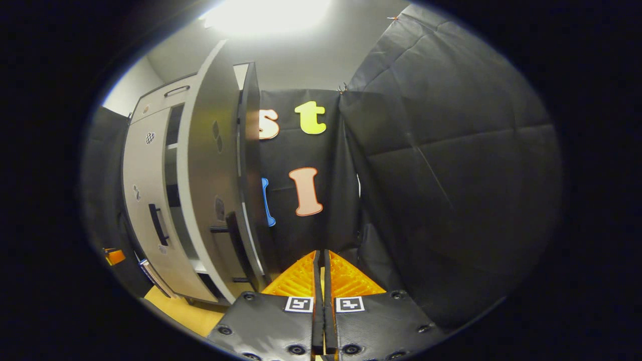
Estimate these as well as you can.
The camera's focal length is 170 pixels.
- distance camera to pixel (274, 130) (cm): 87.7
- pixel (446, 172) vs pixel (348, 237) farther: pixel (348, 237)
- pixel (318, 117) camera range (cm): 98.0
